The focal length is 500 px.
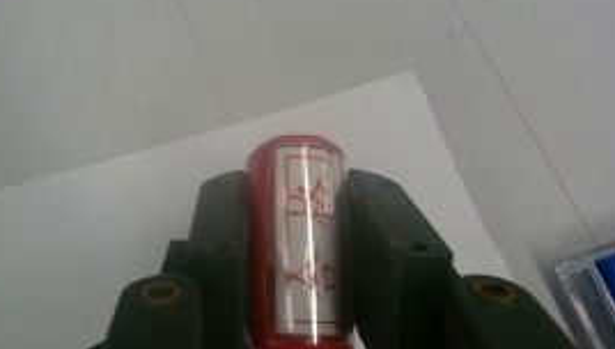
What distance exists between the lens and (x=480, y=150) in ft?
0.538

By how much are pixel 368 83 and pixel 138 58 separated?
73 millimetres

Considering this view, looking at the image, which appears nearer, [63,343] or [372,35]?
[63,343]

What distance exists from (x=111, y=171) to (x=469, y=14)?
132mm

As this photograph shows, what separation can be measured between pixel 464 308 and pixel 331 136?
90mm

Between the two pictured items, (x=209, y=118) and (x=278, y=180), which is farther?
(x=209, y=118)

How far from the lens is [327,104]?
15.7 cm

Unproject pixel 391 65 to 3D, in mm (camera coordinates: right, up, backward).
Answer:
(27, 36, -169)

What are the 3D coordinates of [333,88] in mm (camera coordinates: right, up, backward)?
(8, 27, -161)

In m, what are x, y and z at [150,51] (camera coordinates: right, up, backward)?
(-0.049, 0.039, -0.153)

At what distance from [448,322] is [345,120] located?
9.2 cm

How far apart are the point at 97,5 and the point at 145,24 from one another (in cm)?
1.7

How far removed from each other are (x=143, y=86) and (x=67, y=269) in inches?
2.32

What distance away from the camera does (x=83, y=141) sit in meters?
0.139

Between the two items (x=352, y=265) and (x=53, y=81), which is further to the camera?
(x=53, y=81)

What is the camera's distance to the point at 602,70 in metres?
0.185

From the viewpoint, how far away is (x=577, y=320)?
150 mm

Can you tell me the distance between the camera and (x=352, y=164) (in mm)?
152

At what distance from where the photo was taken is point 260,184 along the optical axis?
9.8 centimetres

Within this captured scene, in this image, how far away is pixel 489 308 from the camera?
0.070 meters

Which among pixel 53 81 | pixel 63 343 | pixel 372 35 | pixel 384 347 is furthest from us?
pixel 372 35

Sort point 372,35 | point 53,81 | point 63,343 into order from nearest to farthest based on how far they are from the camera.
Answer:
point 63,343 < point 53,81 < point 372,35

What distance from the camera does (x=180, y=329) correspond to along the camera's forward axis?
6.2 cm
